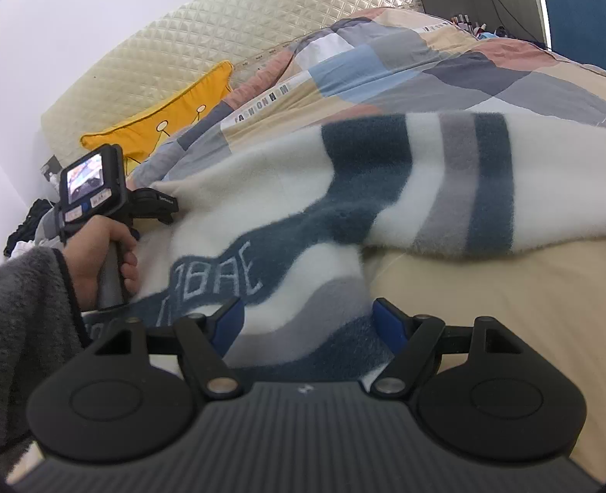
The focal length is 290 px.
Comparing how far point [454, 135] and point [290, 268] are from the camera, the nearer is point [290, 268].
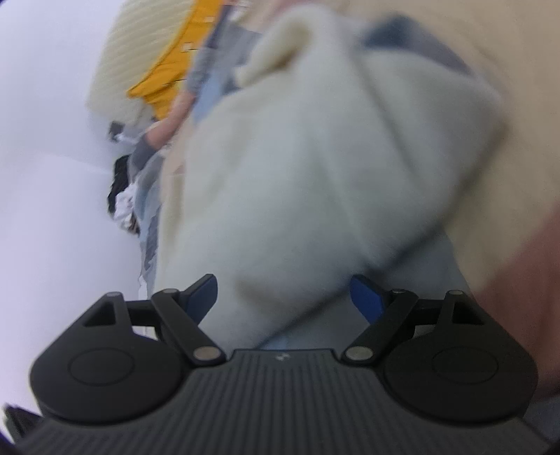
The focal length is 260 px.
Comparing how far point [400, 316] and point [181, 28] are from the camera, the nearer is point [400, 316].
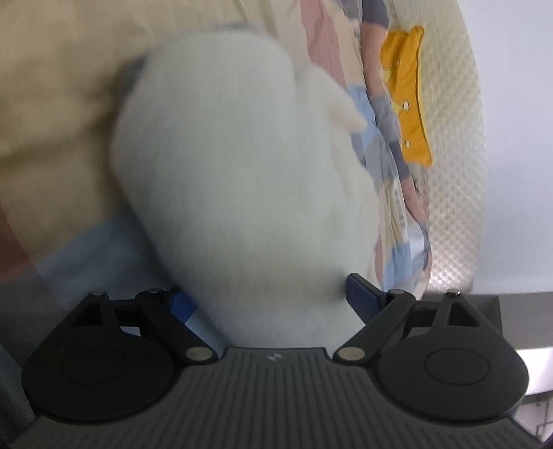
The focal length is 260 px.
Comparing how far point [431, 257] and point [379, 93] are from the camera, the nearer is point [379, 93].
